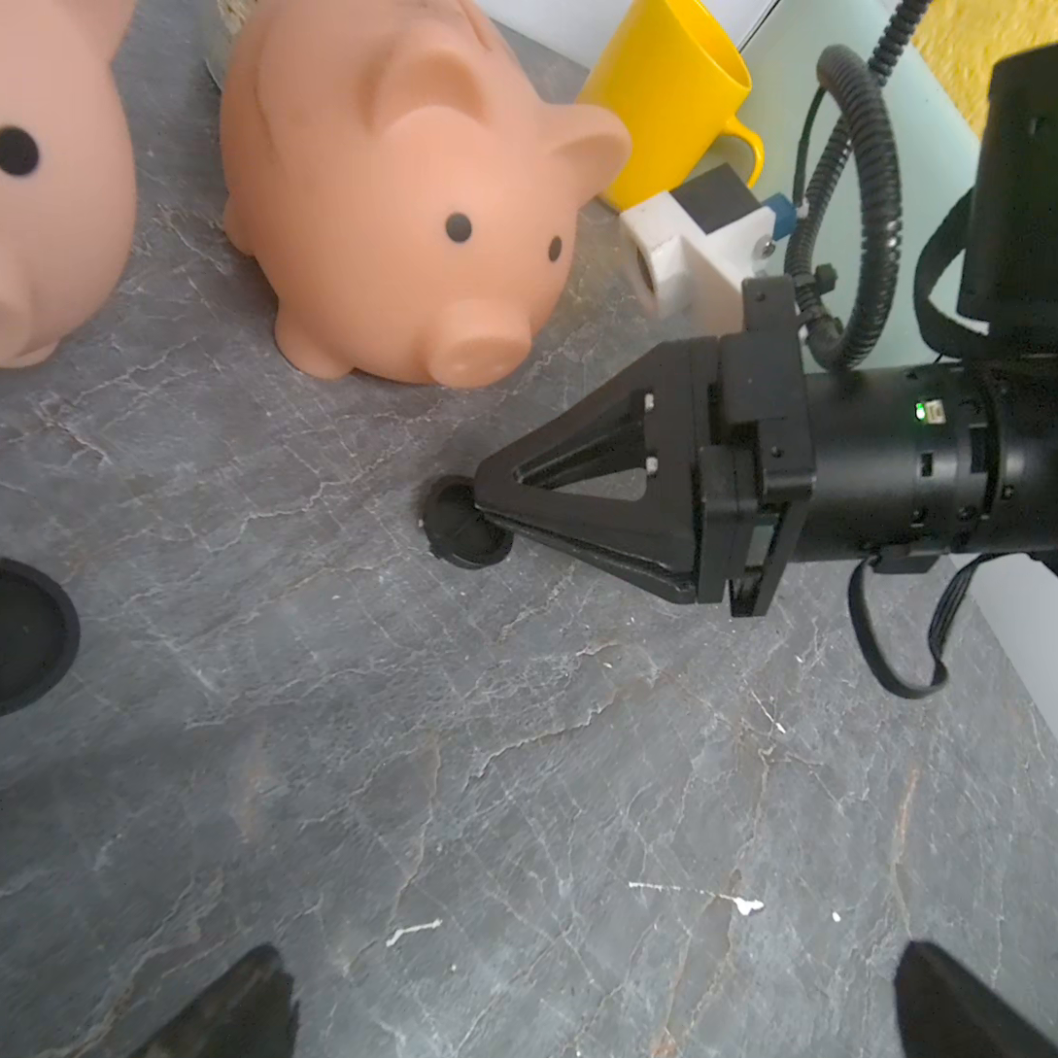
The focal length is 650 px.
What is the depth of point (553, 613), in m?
0.254
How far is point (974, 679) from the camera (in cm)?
47.9
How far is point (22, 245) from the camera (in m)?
0.123
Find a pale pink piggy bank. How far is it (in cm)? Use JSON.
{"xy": [413, 180], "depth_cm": 17.4}
